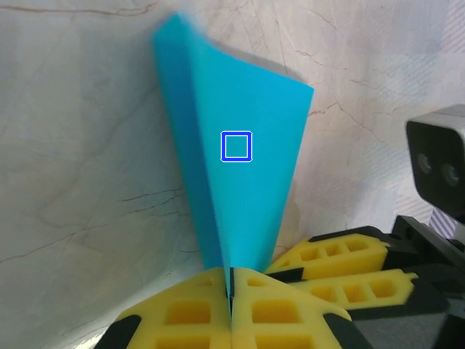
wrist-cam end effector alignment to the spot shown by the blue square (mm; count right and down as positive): [2, -37]
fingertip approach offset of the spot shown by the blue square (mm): 29
